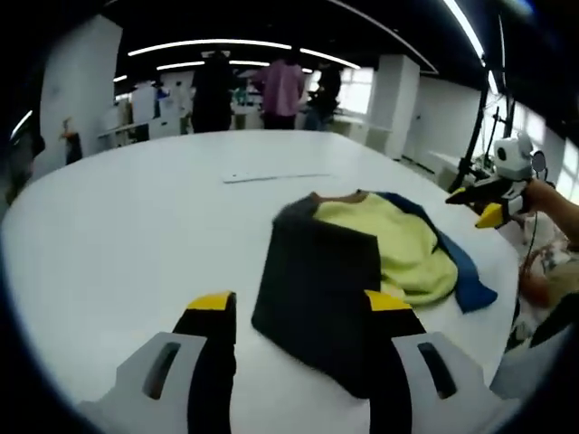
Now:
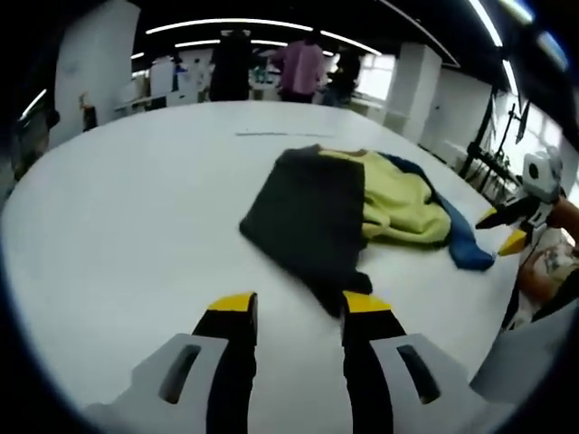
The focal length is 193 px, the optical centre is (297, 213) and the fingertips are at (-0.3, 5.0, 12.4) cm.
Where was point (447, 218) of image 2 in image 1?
[454, 268]
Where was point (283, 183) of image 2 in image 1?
[287, 258]
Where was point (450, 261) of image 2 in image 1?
[456, 308]
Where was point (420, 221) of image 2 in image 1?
[429, 280]
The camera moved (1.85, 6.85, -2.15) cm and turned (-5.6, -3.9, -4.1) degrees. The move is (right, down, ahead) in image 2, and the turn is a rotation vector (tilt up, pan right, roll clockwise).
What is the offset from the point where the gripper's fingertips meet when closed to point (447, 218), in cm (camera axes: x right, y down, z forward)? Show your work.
Match in image 1: (454, 268)
Lens distortion: too large to triangulate
Depth by eye ≈ 21.2 cm
Right of the camera ≈ 21.2 cm
Down from the camera ≈ 0.7 cm
From the fingertips = (right, down, depth) - fingertips = (21.2, 0.7, 21.2) - (-0.3, 5.0, 12.4) = (21.5, -4.3, 8.8) cm
Between the fingers? no
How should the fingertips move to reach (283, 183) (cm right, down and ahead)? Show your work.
Match in image 1: (287, 258)
Lens distortion: small
Corrected for the turn = (287, 258) rotated by (5.6, 3.9, 4.1) degrees = (298, 238)
Parallax in y = 238 - 183 = 55 px
Pixels from centre = 238 - 213 = 25 px
Depth = (focal length × move down - pixels from centre × move ahead) / parallax = (193 × 6.85 - 25 × (-2.15)) / 55 = (1322.05 - (-53.75)) / 55 = 1375.8 / 55 = 25.0 cm
Right of the camera = (x - centre x) × depth / focal length = (283 - 297) × 25.0 / 193 = -1.8 cm
Down from the camera = (y - centre y) × depth / focal length = (183 - 213) × 25.0 / 193 = -3.9 cm
From the fingertips = (right, down, depth) - fingertips = (-1.8, -3.9, 25.0) - (-0.3, 5.0, 12.4) = (-1.5, -8.9, 12.6) cm
Between the fingers? no
